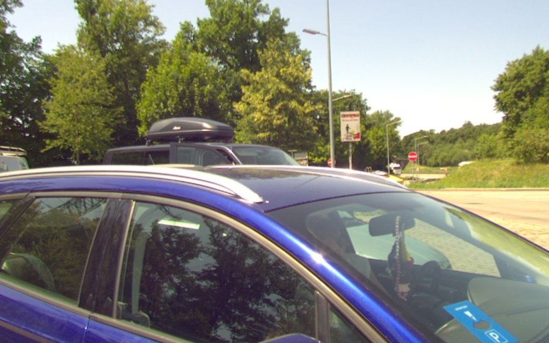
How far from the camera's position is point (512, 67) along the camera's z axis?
51.6m

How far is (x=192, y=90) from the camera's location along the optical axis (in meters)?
34.5

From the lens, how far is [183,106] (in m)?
34.1

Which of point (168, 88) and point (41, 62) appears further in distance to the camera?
point (41, 62)

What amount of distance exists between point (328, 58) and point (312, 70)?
3131mm

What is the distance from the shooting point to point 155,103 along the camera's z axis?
34240 mm

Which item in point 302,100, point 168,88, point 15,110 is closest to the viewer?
point 302,100

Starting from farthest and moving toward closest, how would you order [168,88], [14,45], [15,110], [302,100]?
[14,45] → [15,110] → [168,88] → [302,100]

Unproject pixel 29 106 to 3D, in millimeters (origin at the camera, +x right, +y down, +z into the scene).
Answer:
(-16573, -4249, 36504)

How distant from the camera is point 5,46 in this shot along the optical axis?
36.3 m

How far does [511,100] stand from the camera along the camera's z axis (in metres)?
47.8

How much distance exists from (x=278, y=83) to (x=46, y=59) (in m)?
31.0

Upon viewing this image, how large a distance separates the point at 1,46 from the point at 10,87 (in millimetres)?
3035

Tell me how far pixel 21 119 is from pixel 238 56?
39774mm

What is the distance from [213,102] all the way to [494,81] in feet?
94.3

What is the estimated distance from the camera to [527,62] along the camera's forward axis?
1909 inches

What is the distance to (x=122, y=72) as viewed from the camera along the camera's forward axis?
149 ft

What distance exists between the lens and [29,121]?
3662 centimetres

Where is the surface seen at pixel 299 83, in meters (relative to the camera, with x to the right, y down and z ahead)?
(1.06, -3.78, 24.37)

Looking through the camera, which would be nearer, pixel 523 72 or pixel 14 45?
pixel 14 45

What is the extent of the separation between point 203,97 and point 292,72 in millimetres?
11877

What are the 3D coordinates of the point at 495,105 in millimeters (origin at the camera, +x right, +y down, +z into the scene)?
(20690, -6109, 53033)

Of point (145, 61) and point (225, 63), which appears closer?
point (145, 61)
